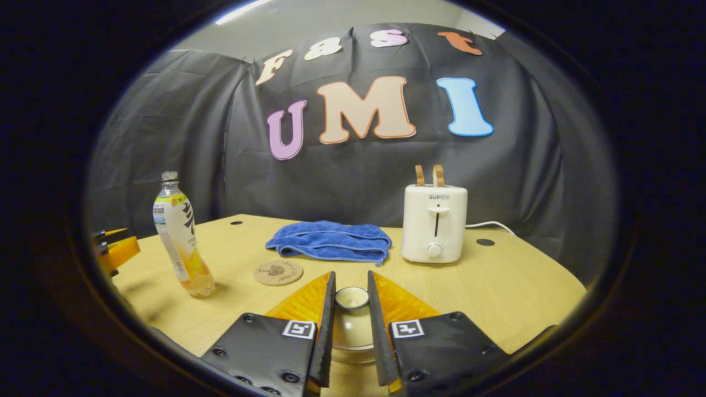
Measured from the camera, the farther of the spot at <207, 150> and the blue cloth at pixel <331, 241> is the spot at <207, 150>.
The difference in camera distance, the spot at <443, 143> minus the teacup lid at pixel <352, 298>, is 457 mm.
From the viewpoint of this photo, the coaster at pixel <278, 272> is 309 mm away.
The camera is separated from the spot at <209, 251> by 371 mm.
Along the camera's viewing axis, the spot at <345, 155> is 724 mm out.
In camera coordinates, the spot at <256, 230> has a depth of 624 mm.
